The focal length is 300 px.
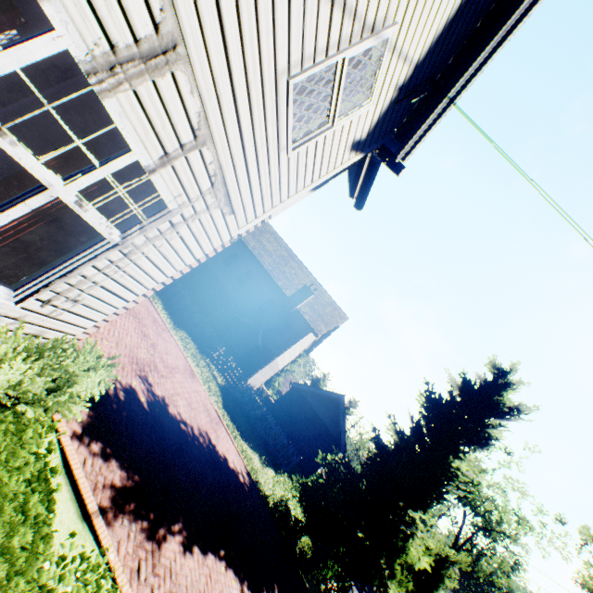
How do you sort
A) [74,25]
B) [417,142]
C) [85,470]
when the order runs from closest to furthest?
[74,25] < [85,470] < [417,142]

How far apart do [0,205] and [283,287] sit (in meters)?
18.6

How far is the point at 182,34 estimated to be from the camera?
220 cm

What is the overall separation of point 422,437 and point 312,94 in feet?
52.7

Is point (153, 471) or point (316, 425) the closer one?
point (153, 471)

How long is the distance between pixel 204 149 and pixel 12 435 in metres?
3.65

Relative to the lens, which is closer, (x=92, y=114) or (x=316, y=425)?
(x=92, y=114)

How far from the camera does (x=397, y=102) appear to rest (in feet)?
15.6

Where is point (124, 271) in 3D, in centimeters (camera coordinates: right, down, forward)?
(-224, -32, 386)

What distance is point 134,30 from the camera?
2006 mm

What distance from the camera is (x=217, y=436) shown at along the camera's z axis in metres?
11.7

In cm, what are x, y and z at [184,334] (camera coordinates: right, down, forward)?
(-633, 218, 1680)

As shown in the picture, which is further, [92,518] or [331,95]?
[92,518]

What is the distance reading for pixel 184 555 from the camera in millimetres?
5605

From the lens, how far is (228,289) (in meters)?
23.3

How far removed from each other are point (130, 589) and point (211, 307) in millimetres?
19618

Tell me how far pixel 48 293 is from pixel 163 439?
5.44 m

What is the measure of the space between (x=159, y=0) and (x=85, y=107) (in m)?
5.65

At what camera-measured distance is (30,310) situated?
3.36 metres

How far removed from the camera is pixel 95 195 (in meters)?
3.17

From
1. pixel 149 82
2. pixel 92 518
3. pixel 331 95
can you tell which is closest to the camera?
pixel 149 82

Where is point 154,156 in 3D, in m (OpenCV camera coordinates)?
(-1.36, -1.34, 2.83)

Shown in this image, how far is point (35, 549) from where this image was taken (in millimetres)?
2859
